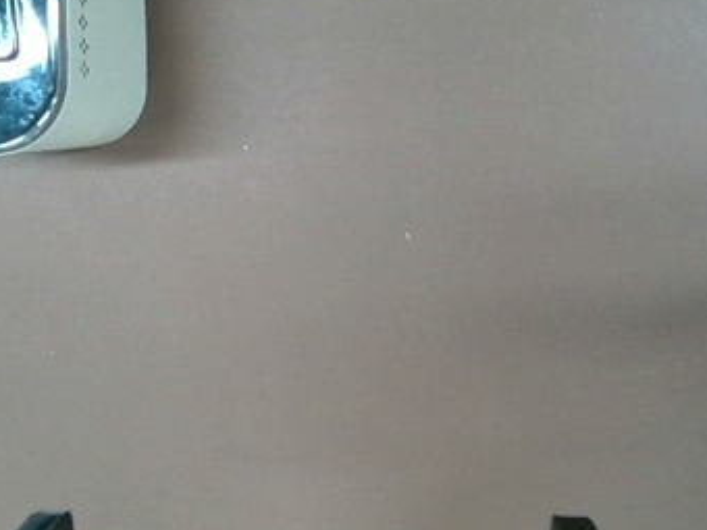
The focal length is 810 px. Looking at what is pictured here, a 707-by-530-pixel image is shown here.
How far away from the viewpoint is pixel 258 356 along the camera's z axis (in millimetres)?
636

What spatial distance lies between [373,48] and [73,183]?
9.85 inches

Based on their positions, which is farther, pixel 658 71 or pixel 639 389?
pixel 639 389

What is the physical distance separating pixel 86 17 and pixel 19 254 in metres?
0.238

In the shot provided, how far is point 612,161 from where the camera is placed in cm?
59.8

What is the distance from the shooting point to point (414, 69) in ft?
1.945

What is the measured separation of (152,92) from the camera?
0.605m

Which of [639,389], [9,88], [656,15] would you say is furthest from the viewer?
[639,389]

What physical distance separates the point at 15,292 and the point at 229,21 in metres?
0.270

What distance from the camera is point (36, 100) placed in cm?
44.0

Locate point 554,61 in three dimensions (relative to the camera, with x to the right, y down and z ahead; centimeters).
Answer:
(14.7, -14.9, 58.7)

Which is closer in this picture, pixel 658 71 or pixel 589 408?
pixel 658 71

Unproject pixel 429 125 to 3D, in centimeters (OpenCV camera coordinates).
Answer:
(5.6, -10.4, 59.9)

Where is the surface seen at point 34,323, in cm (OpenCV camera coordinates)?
(-25.3, 4.6, 64.0)

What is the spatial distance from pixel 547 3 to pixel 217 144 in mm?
265

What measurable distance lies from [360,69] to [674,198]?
25.4 centimetres

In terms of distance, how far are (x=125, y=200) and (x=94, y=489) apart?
240 mm

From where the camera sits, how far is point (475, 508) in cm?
65.0

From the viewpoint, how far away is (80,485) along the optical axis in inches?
26.04

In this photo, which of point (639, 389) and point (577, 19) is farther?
point (639, 389)

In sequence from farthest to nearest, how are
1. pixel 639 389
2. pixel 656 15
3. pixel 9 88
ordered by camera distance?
1. pixel 639 389
2. pixel 656 15
3. pixel 9 88

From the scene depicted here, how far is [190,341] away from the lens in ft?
2.088

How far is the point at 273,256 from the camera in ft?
2.041
